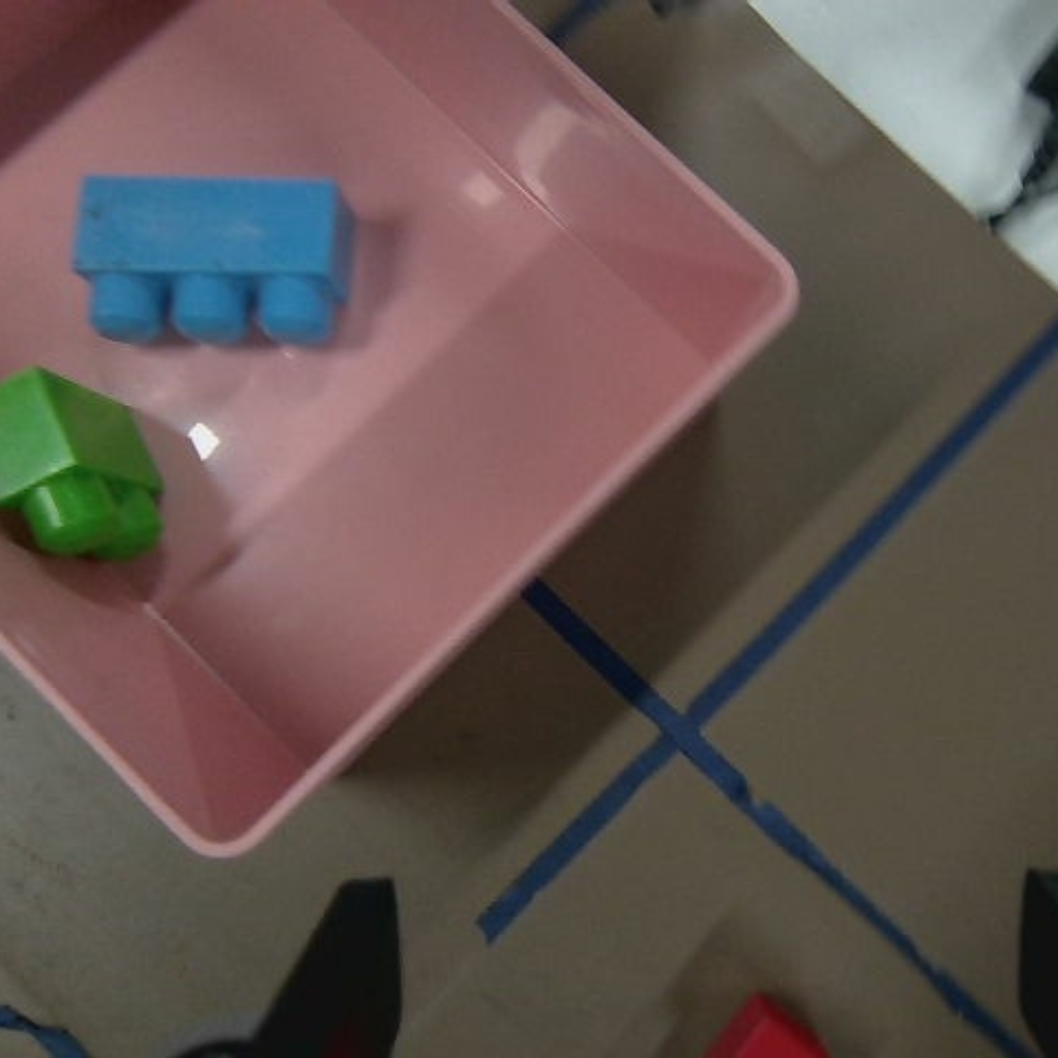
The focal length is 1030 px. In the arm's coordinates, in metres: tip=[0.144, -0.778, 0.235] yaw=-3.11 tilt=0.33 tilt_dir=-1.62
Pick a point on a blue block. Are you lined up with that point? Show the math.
Blue block: at (199, 252)
Where the gripper would land: (650, 814)
Gap right in the image ≈ -0.161 m
Gap up in the image ≈ 0.204 m
Image right, in the arm's axes = (cos(yaw), sin(yaw)) = (cos(-3.11), sin(-3.11)) = (-1.000, -0.032)
Image up, in the arm's axes = (-sin(yaw), cos(yaw)) = (0.032, -1.000)
Move = gap right × image right + gap up × image up = -0.161 × (-1.000, -0.032) + 0.204 × (0.032, -1.000) = (0.168, -0.199) m
New position = tip + move = (0.144, -0.778) + (0.168, -0.199) = (0.312, -0.977) m
Distance to move = √(0.168² + (-0.199)²) = 0.260 m
Lined up (within 0.02 m)? 0.260 ≥ 0.02, so no
